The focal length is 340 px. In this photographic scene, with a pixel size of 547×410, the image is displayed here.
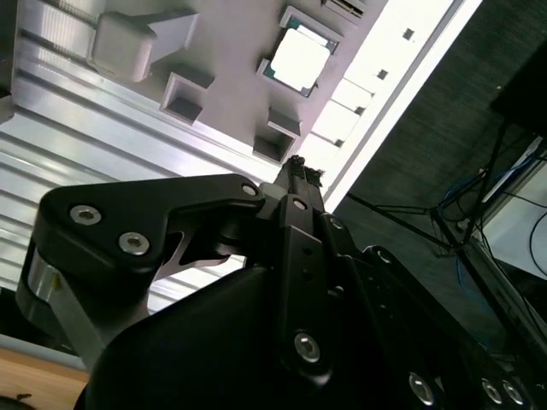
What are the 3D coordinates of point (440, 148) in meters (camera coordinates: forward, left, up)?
(1.235, -0.617, 0.202)

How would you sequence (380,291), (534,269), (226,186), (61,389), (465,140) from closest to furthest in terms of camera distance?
1. (380,291)
2. (226,186)
3. (61,389)
4. (465,140)
5. (534,269)

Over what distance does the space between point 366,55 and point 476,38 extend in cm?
97.7

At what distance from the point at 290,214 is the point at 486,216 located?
1.380 meters

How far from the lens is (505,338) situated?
1.753 meters

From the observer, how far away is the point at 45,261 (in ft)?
0.242

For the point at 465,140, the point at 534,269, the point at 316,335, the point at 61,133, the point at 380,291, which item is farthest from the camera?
the point at 534,269

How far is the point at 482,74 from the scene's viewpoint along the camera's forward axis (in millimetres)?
1092

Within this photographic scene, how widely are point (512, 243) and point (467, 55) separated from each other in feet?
2.378

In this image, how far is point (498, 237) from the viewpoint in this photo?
1270mm

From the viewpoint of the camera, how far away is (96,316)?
6.7 cm

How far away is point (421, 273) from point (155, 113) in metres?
1.490

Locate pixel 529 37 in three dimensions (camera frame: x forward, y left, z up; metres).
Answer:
(1.029, -0.790, 0.511)

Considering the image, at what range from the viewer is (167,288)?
0.486m

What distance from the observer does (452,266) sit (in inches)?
59.32

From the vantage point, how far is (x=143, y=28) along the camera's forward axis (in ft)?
0.605

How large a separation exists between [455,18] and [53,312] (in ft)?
1.181

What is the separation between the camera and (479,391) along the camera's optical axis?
0.076 m

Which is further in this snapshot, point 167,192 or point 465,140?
point 465,140

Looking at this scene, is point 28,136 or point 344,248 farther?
point 28,136

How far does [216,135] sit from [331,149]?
12.4cm

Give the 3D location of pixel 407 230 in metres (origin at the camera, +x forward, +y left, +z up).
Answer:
(1.418, -0.567, -0.113)

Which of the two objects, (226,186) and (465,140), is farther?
(465,140)
